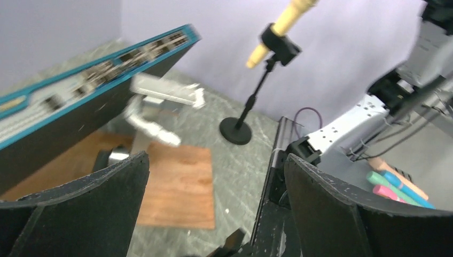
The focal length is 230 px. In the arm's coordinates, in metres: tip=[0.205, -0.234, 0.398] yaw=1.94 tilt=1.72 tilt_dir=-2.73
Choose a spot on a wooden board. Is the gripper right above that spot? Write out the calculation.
Wooden board: at (178, 198)
Going straight down, the gripper lands: below the picture
Error right in the picture ≈ 0.001 m
Error up in the picture ≈ 0.182 m
Picture right, in the arm's axes = (cos(yaw), sin(yaw)) = (cos(1.94), sin(1.94)) = (-0.361, 0.933)
Picture up, in the arm's axes = (-sin(yaw), cos(yaw)) = (-0.933, -0.361)
Move = error right * picture right + error up * picture up = 0.001 * (-0.361, 0.933) + 0.182 * (-0.933, -0.361) = (-0.170, -0.065) m
Target = tip + move = (0.205, -0.234) + (-0.170, -0.065) = (0.035, -0.299) m
Distance to move = sqrt((-0.170)^2 + (-0.065)^2) = 0.182 m
Lined up (within 0.02 m)? 0.182 >= 0.02, so no
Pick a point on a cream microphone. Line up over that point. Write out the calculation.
Cream microphone: at (291, 14)
Going straight down, the gripper lands: below the picture
Error right in the picture ≈ 0.141 m
Error up in the picture ≈ 0.417 m
Picture right, in the arm's axes = (cos(yaw), sin(yaw)) = (cos(1.94), sin(1.94)) = (-0.361, 0.933)
Picture up, in the arm's axes = (-sin(yaw), cos(yaw)) = (-0.933, -0.361)
Move = error right * picture right + error up * picture up = 0.141 * (-0.361, 0.933) + 0.417 * (-0.933, -0.361) = (-0.440, -0.019) m
Target = tip + move = (0.205, -0.234) + (-0.440, -0.019) = (-0.235, -0.253) m
Distance to move = sqrt((-0.440)^2 + (-0.019)^2) = 0.440 m
Lined up to begin with (within 0.02 m)? 0.440 >= 0.02, so no
